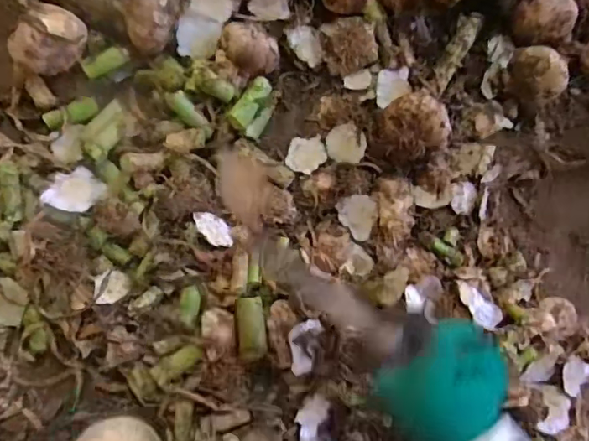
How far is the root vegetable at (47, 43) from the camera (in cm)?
44.3
